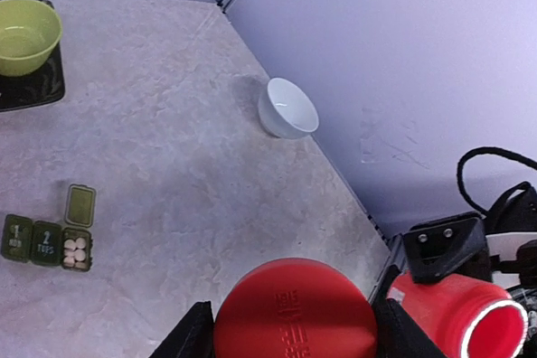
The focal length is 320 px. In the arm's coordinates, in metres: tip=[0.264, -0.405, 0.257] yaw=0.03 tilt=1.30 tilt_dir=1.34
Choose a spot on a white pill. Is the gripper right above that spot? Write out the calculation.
White pill: at (79, 253)
Spot straight below the gripper: (294, 316)
Gap right in the picture ≈ -0.060 m
Gap up in the picture ≈ 0.075 m
Picture right, in the arm's axes = (cos(yaw), sin(yaw)) = (cos(0.03), sin(0.03)) = (1.000, 0.030)
Picture up, in the arm's axes = (-sin(yaw), cos(yaw)) = (-0.030, 1.000)
Move = gap right · picture right + gap up · picture up = -0.060 · (1.000, 0.030) + 0.075 · (-0.030, 1.000) = (-0.062, 0.073) m
Target = tip + move = (0.264, -0.405) + (-0.062, 0.073) = (0.202, -0.332) m
Distance to move = √((-0.062)² + 0.073²) = 0.096 m
Lined up (within 0.02 m)? 0.096 ≥ 0.02, so no
